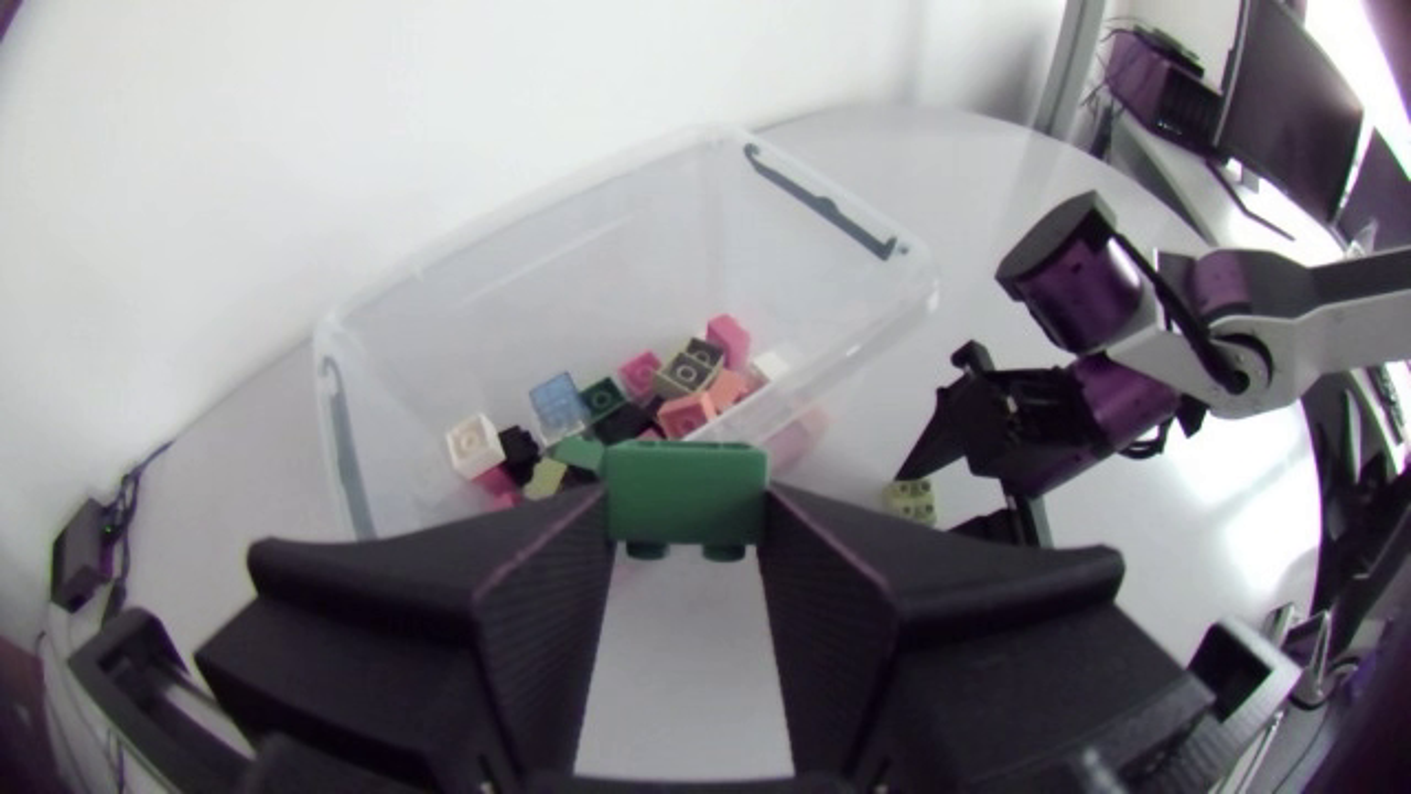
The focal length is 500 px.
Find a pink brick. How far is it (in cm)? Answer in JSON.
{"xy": [728, 331], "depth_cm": 37.7}
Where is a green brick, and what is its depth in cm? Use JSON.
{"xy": [684, 484], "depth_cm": 9.2}
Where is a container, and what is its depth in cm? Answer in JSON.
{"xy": [688, 234], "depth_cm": 34.0}
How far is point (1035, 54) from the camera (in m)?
0.850
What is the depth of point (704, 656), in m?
0.270
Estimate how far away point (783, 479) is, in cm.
33.8
